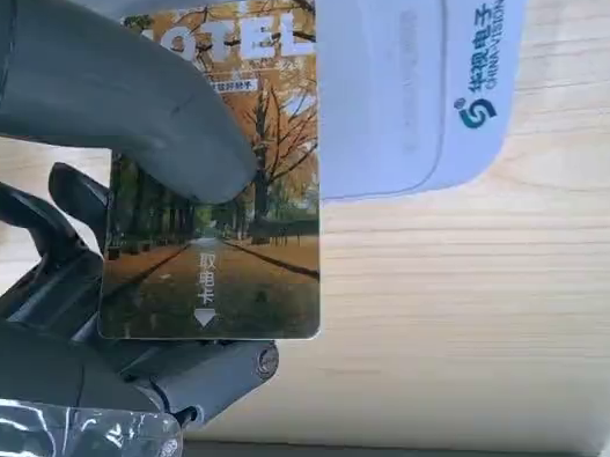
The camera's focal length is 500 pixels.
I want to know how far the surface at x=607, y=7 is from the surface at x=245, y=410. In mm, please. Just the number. 331
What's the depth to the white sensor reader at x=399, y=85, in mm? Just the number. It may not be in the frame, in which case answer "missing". 149
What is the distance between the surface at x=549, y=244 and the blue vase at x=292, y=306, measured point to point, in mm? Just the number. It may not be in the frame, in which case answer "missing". missing
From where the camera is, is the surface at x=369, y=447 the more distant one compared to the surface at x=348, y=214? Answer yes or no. yes
